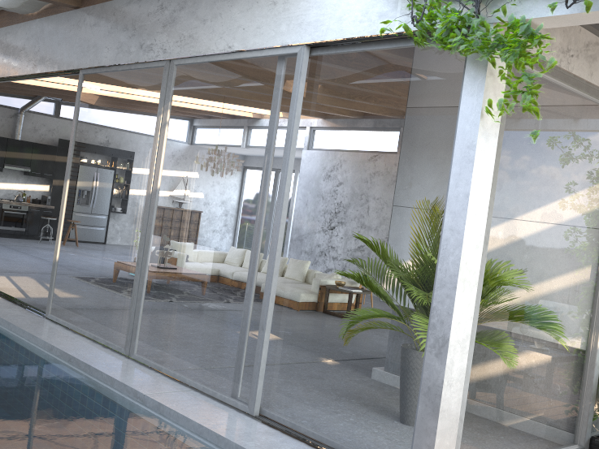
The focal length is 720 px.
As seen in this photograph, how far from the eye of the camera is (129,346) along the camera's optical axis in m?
6.63

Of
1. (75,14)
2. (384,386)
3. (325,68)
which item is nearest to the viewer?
(384,386)

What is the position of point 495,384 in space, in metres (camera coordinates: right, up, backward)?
(1.24, -1.01, -4.54)

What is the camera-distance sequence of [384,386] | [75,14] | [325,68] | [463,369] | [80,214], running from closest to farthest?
1. [463,369]
2. [384,386]
3. [325,68]
4. [80,214]
5. [75,14]

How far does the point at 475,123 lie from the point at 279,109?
5.80 feet

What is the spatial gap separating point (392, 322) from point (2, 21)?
7.84 metres

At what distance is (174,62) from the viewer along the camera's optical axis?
6515 millimetres

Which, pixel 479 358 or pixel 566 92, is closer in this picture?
pixel 479 358

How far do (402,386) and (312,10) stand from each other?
2.71 m

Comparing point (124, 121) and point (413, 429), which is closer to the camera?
point (413, 429)

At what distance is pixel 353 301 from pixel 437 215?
34.1 inches

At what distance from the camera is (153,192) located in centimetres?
657

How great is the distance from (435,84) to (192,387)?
310 cm

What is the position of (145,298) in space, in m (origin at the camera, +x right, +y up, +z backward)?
(-1.37, -0.66, -6.51)

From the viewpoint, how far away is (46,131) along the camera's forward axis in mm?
17889

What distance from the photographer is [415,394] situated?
432 cm

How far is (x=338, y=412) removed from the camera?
4773mm

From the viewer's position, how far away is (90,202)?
294 inches

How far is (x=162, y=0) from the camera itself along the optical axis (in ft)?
22.2

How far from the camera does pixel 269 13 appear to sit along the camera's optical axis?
219 inches

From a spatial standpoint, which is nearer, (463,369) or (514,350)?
(463,369)

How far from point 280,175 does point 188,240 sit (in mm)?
1246

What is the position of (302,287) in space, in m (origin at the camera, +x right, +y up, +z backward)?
(0.02, -0.45, -5.14)
